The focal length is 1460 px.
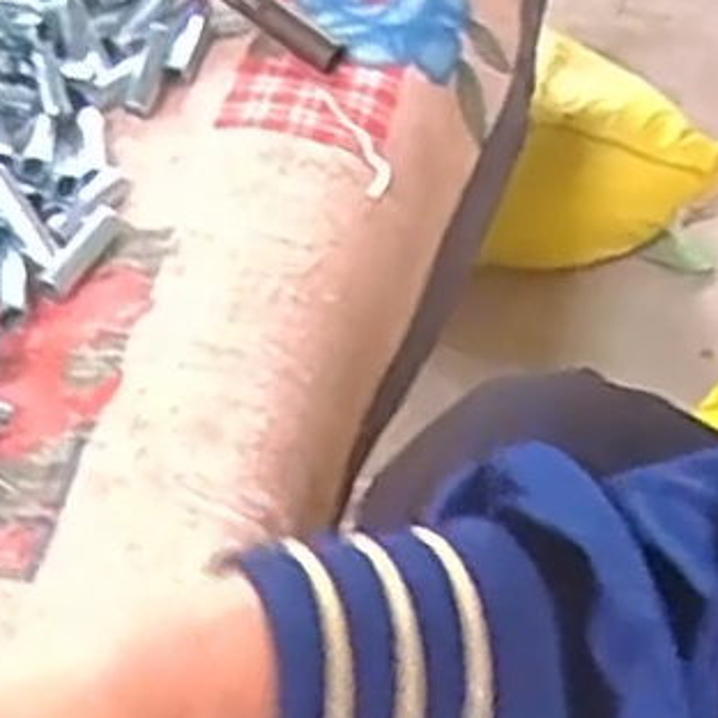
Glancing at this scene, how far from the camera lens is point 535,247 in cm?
136.7

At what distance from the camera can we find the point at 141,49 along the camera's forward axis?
0.639 m

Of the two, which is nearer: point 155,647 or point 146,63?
point 155,647

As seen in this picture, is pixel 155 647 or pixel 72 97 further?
pixel 72 97

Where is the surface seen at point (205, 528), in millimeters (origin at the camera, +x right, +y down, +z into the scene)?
(-46, 50, 441)

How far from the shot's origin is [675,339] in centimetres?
127.4

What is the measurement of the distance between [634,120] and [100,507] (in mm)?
952

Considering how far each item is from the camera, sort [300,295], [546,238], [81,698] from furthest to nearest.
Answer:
[546,238] > [300,295] > [81,698]

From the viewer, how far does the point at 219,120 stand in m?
0.594

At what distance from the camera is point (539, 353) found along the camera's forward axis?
123.0 centimetres

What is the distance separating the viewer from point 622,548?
1.054 ft

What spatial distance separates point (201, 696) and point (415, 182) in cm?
37.2

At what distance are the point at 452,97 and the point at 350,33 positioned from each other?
0.056 metres

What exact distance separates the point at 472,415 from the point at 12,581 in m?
0.152

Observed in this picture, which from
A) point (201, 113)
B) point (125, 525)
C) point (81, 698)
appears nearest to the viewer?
point (81, 698)

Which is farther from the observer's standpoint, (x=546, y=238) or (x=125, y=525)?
(x=546, y=238)

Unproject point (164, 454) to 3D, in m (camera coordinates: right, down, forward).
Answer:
(-0.061, 0.030, 0.456)

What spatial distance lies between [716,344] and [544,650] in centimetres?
99.1

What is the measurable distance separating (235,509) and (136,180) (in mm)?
172

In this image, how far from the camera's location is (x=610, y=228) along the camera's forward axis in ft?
4.428

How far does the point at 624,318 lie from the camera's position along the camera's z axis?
4.187ft

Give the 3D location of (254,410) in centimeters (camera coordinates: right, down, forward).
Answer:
(-3.4, 1.7, 47.8)

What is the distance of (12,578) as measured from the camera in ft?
1.405
